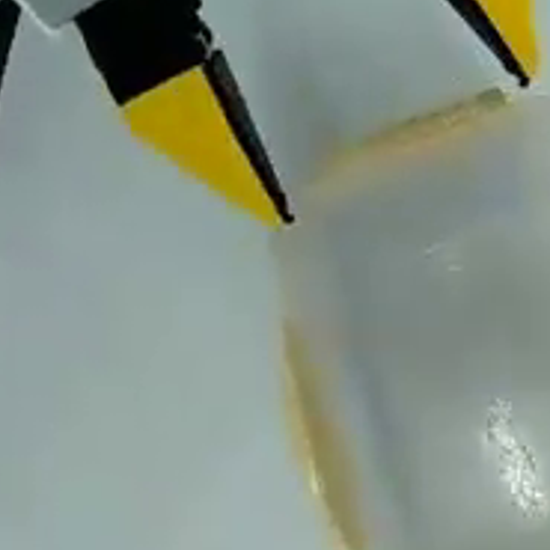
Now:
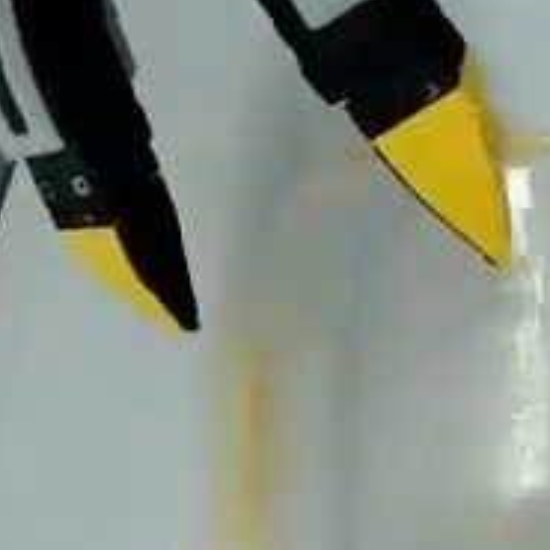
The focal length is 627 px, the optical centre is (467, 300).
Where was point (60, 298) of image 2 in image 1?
[62, 421]
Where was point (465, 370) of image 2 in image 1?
[488, 341]
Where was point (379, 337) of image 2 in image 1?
[395, 341]
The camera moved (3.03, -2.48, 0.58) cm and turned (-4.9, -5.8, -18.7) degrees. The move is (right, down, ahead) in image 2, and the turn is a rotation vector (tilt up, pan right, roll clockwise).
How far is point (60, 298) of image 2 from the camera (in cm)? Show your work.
In image 1: (62, 421)
Lens distortion: too large to triangulate
Depth by eye ≈ 27.1 cm
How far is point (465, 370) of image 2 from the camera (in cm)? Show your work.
In image 1: (488, 341)
Lens distortion: small
Corrected for the turn = (488, 341) rotated by (4.9, 5.8, 18.7) degrees = (545, 303)
Shift in x = 545 - 465 = 80 px
Pixels from centre = 545 - 467 = 78 px
Depth = (focal length × move right - pixels from centre × move ahead) / shift = (627 × 3.03 - 78 × 0.58) / 80 = (1899.81 - 45.24) / 80 = 1854.57 / 80 = 23.2 cm
